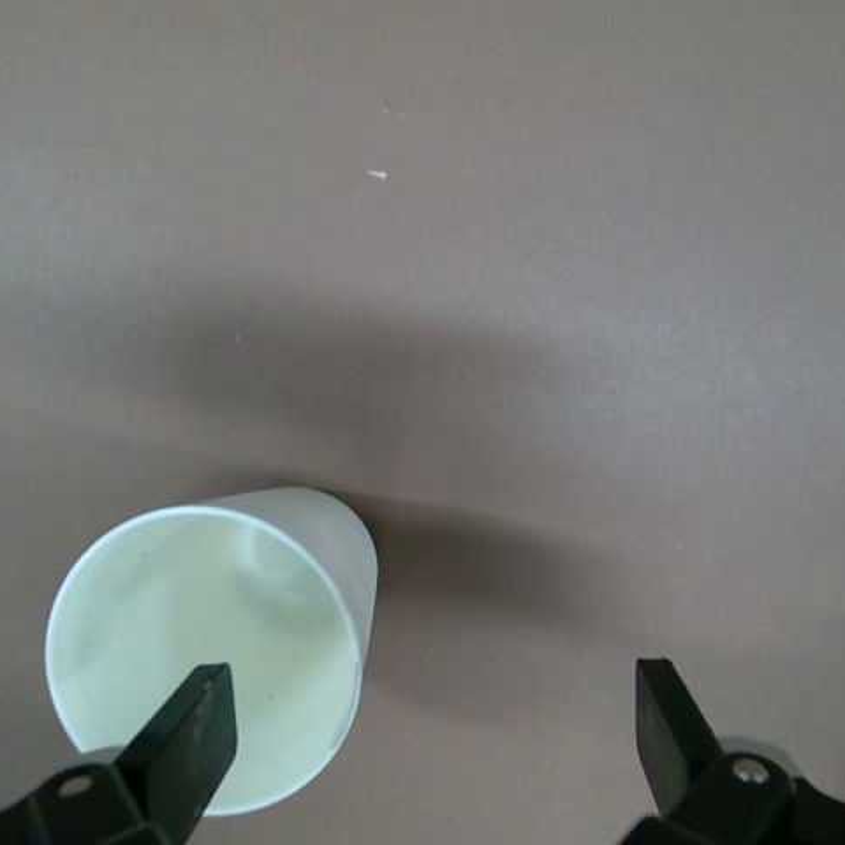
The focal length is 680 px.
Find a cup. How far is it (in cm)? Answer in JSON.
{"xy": [254, 581], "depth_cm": 23.7}
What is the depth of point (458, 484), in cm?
23.2
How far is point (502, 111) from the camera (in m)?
0.221
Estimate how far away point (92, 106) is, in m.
0.225
